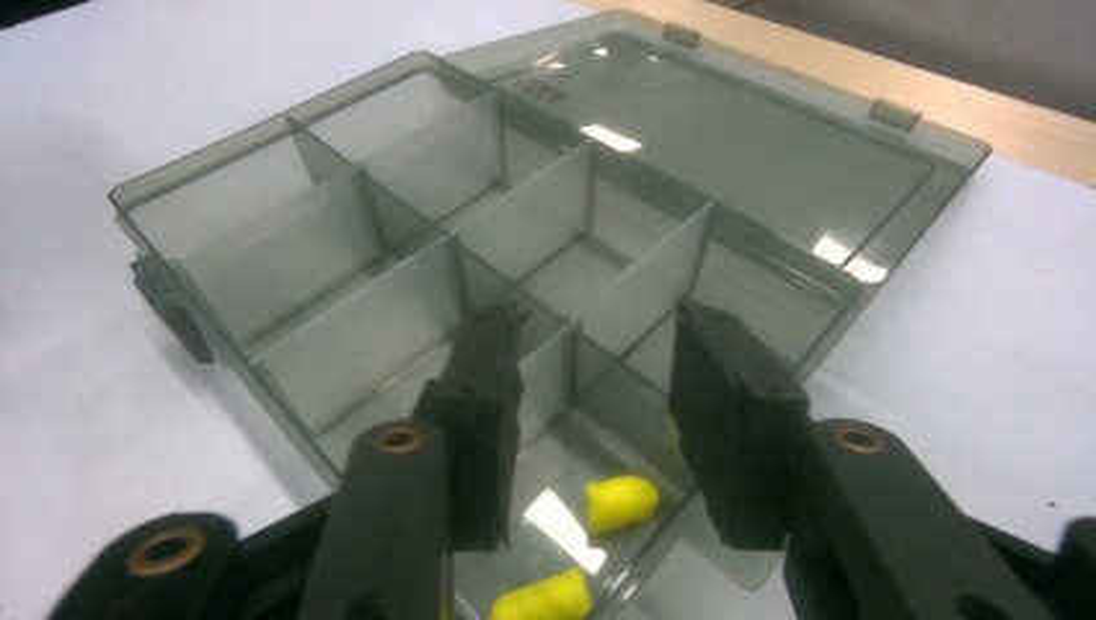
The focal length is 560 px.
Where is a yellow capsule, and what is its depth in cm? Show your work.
Pixel: (621, 497)
Endpoints: (587, 510), (657, 493)
Span in pixels = √((657 - 587)² + (510 - 493)²) = 72 px
Real span ≈ 1.9 cm
Depth = focal length × real span / span in pixels = 560 × 1.9 / 72 = 14.8 cm
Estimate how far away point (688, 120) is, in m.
0.267
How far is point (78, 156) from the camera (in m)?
0.267
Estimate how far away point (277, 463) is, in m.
0.167
